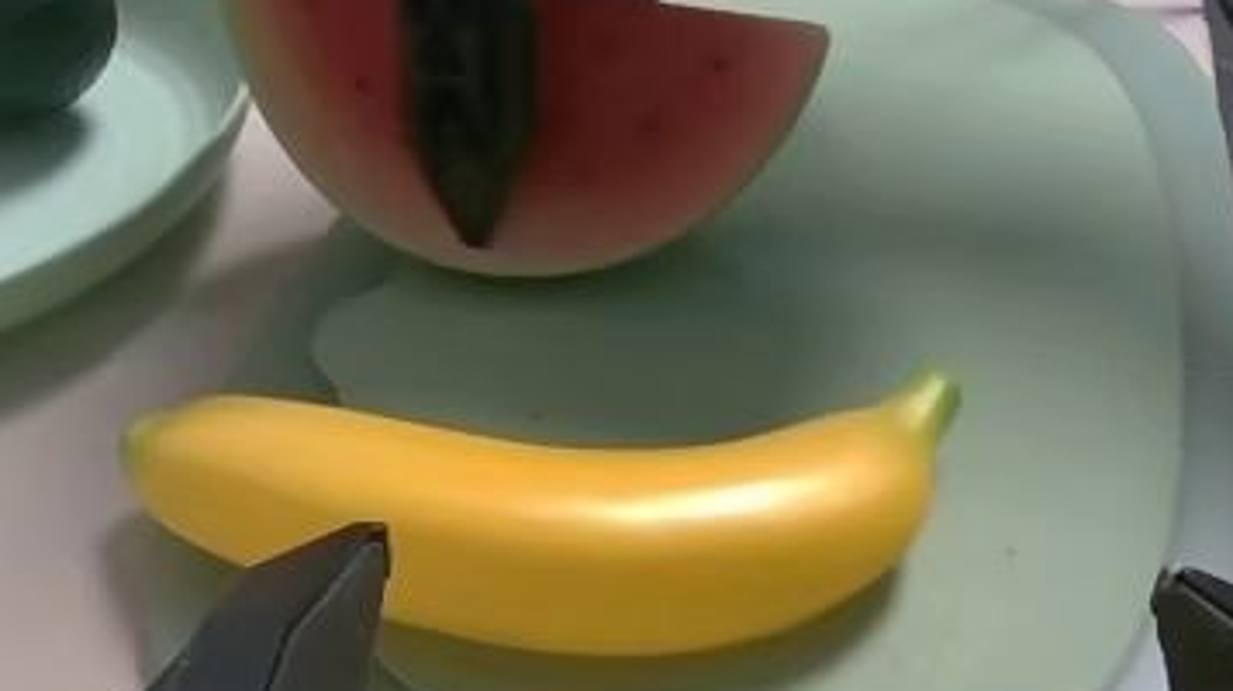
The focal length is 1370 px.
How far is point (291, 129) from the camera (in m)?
0.28
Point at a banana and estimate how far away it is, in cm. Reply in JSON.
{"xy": [526, 544], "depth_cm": 21.5}
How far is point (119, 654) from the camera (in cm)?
24.7
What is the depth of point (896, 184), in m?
0.33
